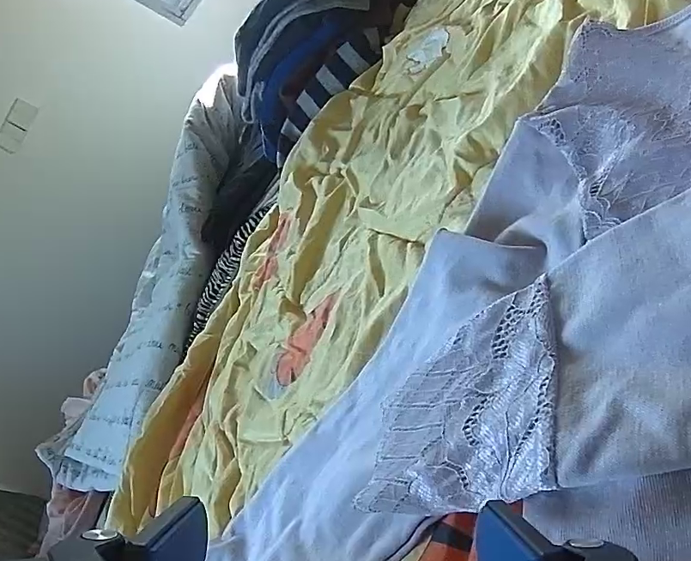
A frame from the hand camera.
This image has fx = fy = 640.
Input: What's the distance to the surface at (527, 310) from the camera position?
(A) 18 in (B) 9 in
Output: B
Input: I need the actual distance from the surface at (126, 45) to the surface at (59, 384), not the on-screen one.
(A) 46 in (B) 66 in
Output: A
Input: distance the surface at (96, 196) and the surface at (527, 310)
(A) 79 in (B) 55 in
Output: A
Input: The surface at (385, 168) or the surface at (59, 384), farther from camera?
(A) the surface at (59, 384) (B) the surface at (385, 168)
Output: A
